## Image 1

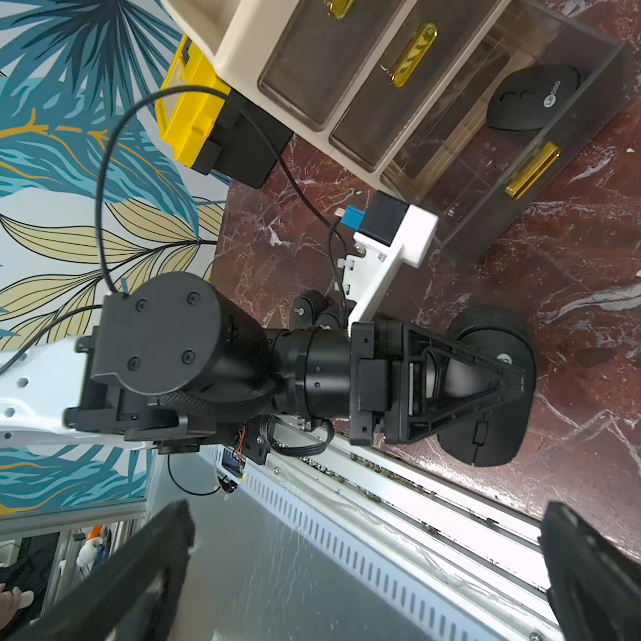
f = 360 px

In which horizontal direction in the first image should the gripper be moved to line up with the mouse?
right
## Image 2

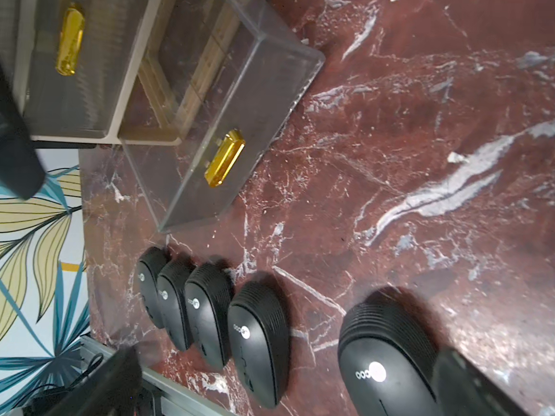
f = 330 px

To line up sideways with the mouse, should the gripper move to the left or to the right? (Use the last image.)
left
